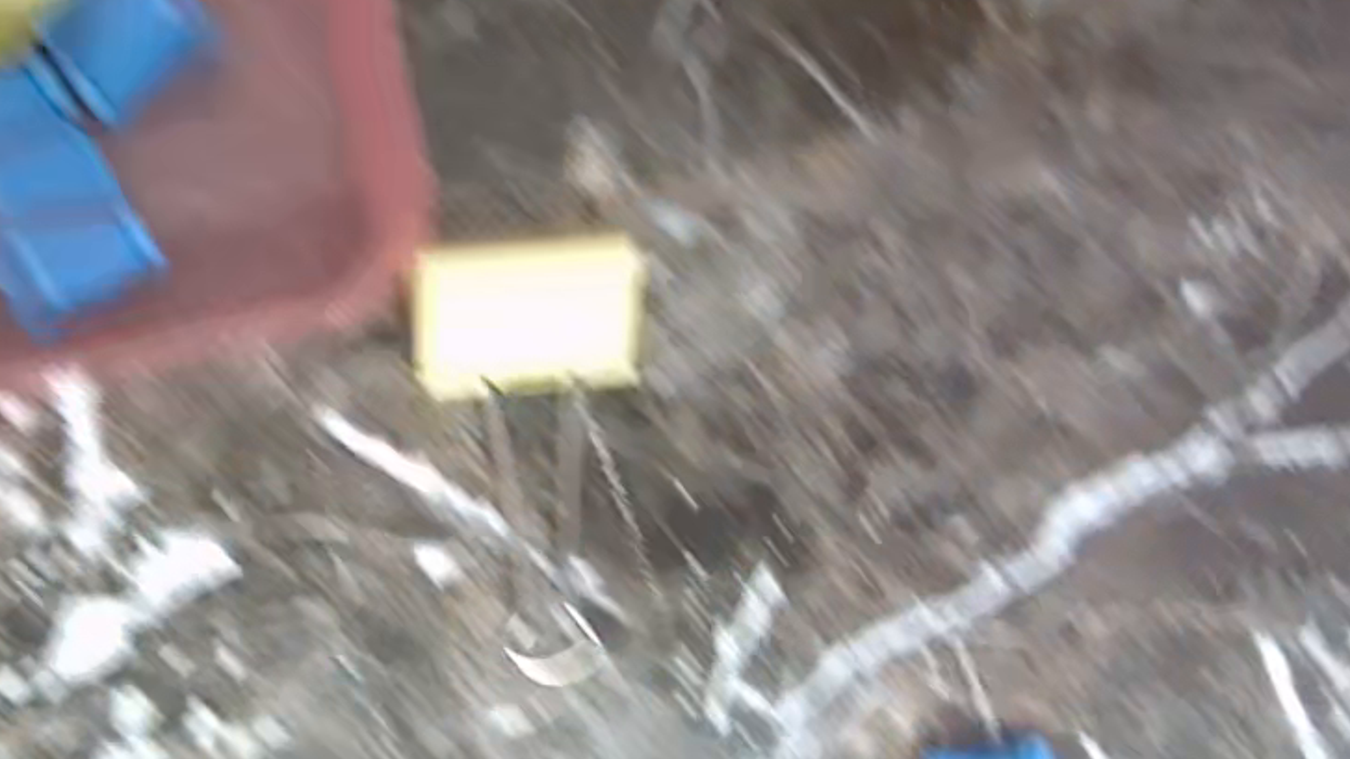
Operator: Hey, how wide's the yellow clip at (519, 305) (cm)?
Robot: Best guess: 3.3 cm.
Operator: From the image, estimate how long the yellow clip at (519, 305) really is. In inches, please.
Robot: About 2.1 in, I think.
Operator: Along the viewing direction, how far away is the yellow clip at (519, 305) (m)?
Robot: Its depth is about 0.285 m.
